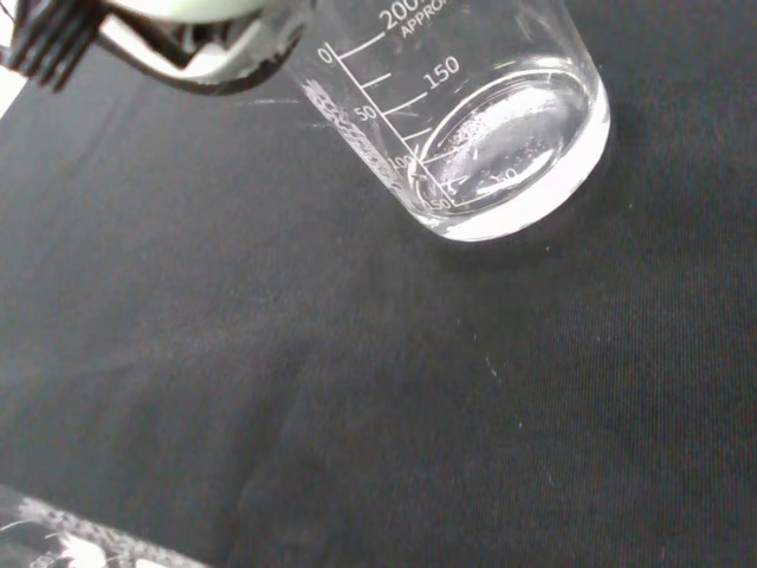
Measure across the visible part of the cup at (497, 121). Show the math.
Actual size: about 7.7 cm
Opposite edges: (328, 121), (609, 121)
Size in the image = 609 - 328 = 281 px
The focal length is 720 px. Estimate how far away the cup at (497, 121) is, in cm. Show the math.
Depth = focal length * actual size / size in the image = 720 * 7.7 / 281 = 19.7 cm
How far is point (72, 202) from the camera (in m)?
0.417
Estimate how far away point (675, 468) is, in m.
0.141
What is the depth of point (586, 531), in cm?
14.4
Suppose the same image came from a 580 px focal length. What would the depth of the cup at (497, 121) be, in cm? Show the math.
Depth = focal length * actual size / size in the image = 580 * 7.7 / 281 = 15.9 cm
